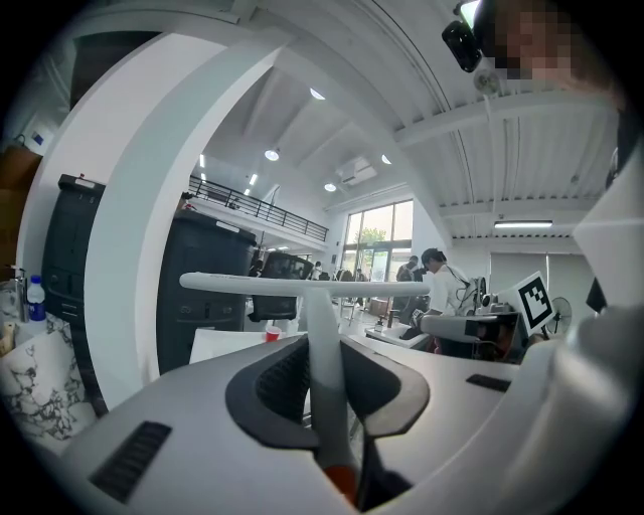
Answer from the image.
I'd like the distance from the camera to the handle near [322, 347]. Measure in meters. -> 0.09
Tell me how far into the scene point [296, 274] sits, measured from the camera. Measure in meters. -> 1.34
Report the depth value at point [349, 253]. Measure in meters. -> 6.41
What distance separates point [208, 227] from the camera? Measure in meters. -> 0.64
